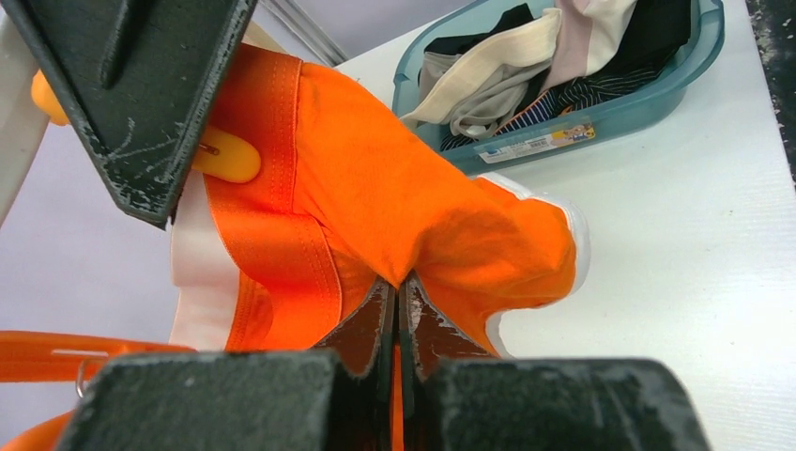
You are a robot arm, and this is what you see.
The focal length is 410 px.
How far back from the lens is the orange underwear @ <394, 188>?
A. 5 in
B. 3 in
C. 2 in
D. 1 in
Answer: A. 5 in
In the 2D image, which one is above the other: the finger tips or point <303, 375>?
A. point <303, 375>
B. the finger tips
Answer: B. the finger tips
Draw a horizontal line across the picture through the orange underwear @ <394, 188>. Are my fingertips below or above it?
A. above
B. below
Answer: B. below
